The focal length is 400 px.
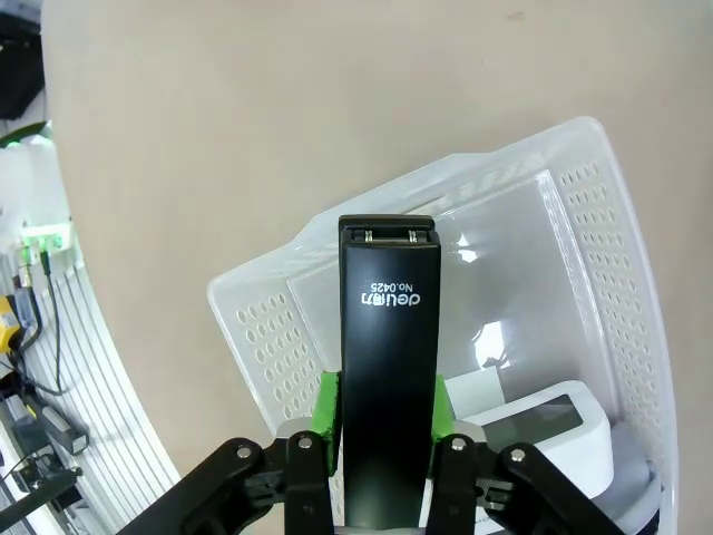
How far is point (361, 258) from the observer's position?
0.383 feet

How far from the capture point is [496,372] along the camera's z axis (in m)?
0.253

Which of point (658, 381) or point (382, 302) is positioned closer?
point (382, 302)

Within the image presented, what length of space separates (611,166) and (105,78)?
0.404 metres

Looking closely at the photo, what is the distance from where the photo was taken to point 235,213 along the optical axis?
28.1cm

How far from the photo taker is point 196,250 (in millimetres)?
291

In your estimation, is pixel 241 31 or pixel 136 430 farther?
pixel 136 430

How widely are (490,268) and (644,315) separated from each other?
103mm

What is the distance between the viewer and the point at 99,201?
0.309 meters

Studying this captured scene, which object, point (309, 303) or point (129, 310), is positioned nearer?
point (309, 303)

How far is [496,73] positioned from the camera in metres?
0.229

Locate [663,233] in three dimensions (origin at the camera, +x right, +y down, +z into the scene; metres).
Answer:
(0.208, -0.029, 0.216)

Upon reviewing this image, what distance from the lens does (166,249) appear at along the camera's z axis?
298 mm

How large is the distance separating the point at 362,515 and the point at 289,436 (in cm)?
4.3

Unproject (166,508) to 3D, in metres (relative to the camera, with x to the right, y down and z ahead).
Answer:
(-0.049, 0.059, 0.082)

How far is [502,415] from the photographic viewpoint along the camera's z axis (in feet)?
0.783

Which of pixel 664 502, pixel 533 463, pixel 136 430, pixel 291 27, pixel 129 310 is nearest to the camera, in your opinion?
pixel 533 463

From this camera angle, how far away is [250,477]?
0.102 meters

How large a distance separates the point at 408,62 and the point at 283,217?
136mm

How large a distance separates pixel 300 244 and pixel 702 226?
27.2cm

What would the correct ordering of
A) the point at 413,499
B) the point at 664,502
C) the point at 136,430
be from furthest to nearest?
the point at 136,430
the point at 664,502
the point at 413,499

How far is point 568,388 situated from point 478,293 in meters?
0.087

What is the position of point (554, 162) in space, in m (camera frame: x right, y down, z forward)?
(0.115, -0.066, 0.209)
